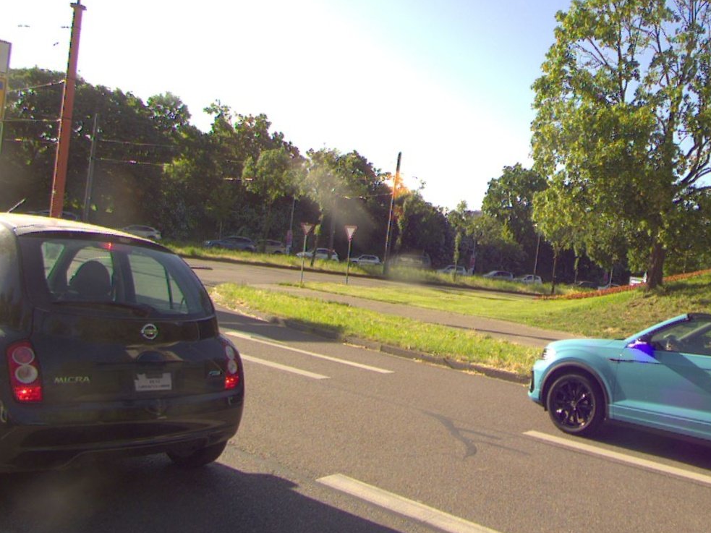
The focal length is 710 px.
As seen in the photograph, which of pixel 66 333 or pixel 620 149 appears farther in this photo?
pixel 620 149

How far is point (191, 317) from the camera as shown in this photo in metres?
4.76

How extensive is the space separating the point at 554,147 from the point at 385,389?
14286 mm

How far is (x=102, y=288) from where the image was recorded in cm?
534

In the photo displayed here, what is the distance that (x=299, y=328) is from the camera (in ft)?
49.3

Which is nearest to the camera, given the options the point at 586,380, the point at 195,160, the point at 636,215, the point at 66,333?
the point at 66,333

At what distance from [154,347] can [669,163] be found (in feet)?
57.2

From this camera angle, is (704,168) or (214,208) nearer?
(704,168)

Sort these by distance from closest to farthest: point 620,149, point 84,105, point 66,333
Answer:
1. point 66,333
2. point 620,149
3. point 84,105

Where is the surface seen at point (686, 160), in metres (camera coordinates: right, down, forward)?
(10.88, -3.42, 22.14)

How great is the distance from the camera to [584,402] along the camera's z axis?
7.70m

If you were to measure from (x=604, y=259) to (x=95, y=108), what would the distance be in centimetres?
5026

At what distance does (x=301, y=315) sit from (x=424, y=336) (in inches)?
116

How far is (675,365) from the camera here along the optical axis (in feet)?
21.9

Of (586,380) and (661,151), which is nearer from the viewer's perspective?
(586,380)

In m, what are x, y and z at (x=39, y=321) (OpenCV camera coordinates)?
(-1.63, 0.28, 4.14)

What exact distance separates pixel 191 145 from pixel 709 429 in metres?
74.2

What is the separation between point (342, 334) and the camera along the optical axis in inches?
554

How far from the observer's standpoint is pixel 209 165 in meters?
77.3

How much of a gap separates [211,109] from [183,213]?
11.9 meters

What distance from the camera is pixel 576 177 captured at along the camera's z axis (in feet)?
65.8

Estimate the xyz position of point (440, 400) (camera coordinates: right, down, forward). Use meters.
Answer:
(1.07, 1.60, 8.80)

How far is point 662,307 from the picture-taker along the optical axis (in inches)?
834
